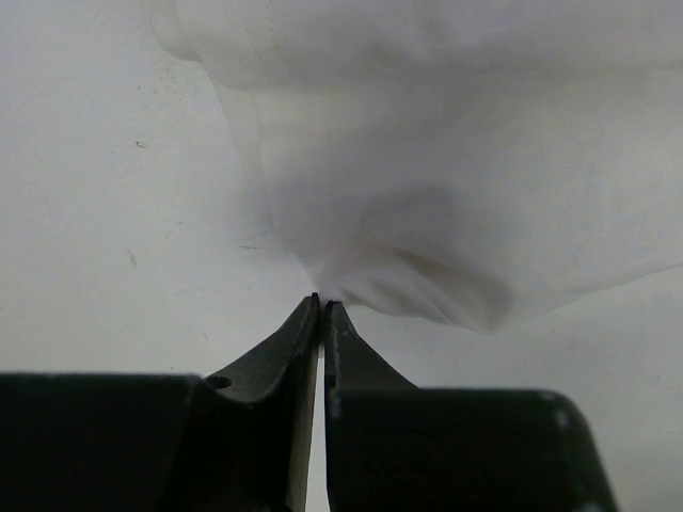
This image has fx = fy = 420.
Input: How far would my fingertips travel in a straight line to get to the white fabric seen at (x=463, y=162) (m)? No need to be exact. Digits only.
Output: 0.08
